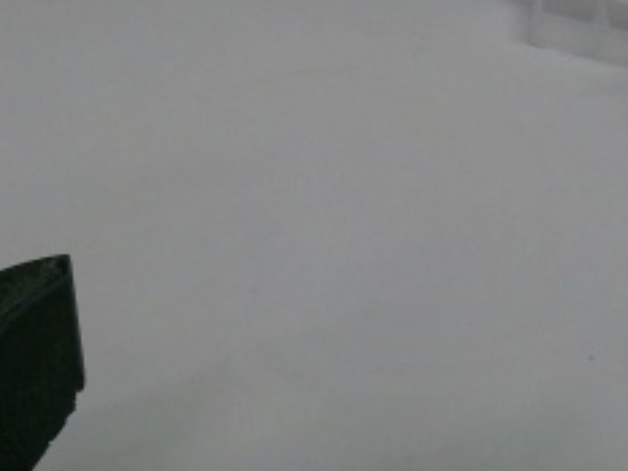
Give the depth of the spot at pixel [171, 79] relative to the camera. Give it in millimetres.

Around 299 mm.

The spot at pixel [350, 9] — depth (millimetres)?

Around 400 mm.

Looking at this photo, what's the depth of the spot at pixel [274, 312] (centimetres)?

Around 18.6 cm.

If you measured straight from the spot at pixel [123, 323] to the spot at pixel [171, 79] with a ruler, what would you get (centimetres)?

Around 16.1 cm.

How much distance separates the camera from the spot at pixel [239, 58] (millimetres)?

Around 326 mm.

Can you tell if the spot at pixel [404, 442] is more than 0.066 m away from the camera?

Yes.

